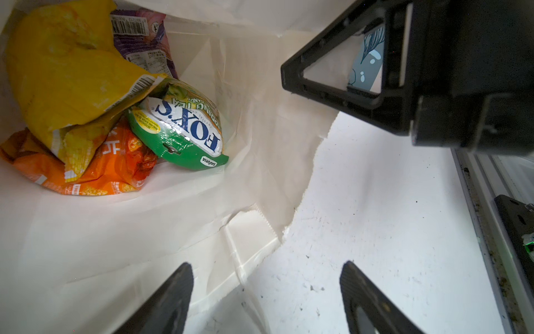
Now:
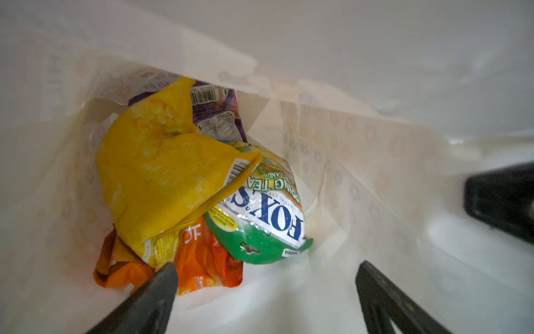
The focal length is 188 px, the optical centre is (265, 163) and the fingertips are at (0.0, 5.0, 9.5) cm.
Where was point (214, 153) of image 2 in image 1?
[126, 70]
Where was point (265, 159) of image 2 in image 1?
[187, 87]
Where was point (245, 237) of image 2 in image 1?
[167, 139]
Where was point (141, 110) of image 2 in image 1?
[49, 12]
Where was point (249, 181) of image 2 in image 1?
[174, 101]
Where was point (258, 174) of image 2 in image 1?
[182, 98]
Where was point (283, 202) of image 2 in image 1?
[201, 119]
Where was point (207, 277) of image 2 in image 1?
[124, 183]
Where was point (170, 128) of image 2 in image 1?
[82, 39]
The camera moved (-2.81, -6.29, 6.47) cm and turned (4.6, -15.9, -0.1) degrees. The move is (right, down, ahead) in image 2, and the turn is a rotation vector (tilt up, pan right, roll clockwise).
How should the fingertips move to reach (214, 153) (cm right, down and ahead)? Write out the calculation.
Same point in image 1: (126, 70)
Lens distortion: small, but non-square pixels can throw off triangulation
Depth ≈ 13.8 cm
Right of the camera = (x - centre x) · depth / focal length = (214 - 265) · 13.8 / 188 = -3.7 cm
Down from the camera = (y - centre y) · depth / focal length = (153 - 163) · 13.8 / 188 = -0.7 cm
From the fingertips = (right, down, depth) - fingertips = (-3.7, -0.7, 13.8) - (0.0, 5.0, 9.5) = (-3.7, -5.7, 4.3) cm
Between the fingers? no
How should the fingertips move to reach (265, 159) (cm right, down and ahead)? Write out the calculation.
Same point in image 1: (187, 87)
Lens distortion: small, but non-square pixels can throw off triangulation
Depth ≈ 17.9 cm
Right of the camera = (x - centre x) · depth / focal length = (265 - 265) · 17.9 / 188 = 0.0 cm
Down from the camera = (y - centre y) · depth / focal length = (159 - 163) · 17.9 / 188 = -0.4 cm
From the fingertips = (right, down, depth) - fingertips = (0.0, -0.4, 17.9) - (0.0, 5.0, 9.5) = (0.0, -5.4, 8.4) cm
Between the fingers? no
